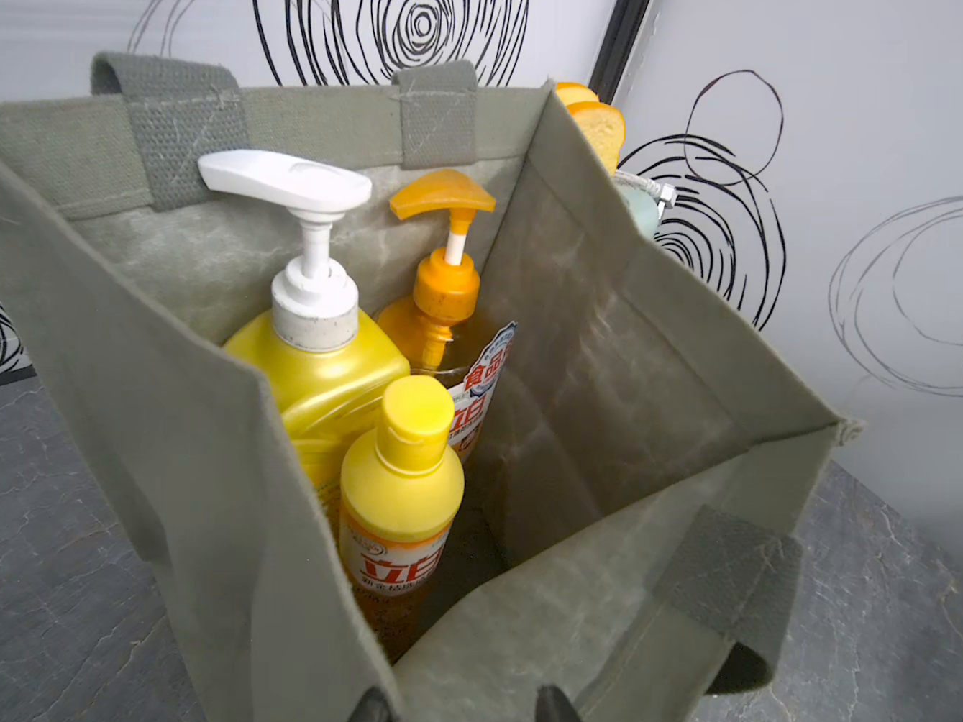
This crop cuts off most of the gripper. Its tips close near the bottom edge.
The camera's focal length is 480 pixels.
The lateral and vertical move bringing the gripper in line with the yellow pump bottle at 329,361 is 57mm left and 19mm up.
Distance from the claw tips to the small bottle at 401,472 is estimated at 104mm.
